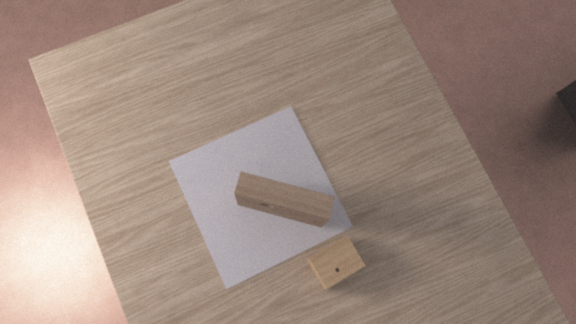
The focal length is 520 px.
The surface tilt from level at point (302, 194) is 0°.
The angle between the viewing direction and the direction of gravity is 14°.
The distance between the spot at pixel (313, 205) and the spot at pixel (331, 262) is 12.6 cm.
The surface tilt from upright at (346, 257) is 90°.
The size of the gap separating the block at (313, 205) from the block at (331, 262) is 3.6 cm.
